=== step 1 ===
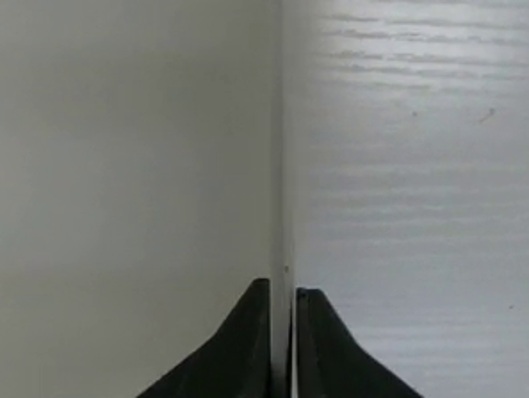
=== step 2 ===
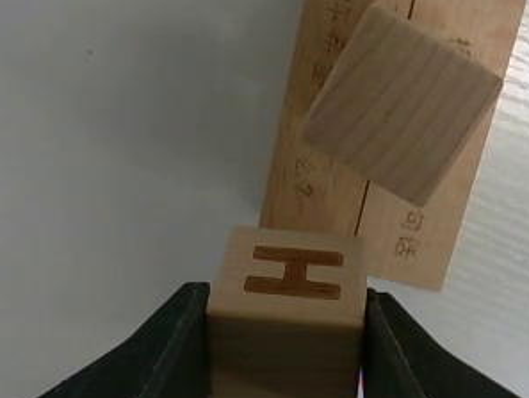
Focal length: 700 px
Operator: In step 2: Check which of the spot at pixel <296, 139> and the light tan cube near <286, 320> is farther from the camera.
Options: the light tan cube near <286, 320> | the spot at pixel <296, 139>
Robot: the spot at pixel <296, 139>
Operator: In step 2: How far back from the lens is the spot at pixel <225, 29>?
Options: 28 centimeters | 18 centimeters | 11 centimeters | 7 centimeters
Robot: 18 centimeters
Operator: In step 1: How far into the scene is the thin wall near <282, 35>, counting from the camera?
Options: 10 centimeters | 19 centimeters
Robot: 19 centimeters
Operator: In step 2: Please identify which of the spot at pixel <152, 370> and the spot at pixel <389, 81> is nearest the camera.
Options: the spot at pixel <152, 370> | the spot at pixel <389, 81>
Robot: the spot at pixel <152, 370>
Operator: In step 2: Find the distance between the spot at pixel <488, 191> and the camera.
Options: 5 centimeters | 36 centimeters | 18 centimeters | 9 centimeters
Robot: 18 centimeters
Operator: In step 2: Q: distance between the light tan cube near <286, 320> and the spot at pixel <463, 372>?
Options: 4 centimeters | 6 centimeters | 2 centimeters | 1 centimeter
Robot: 4 centimeters
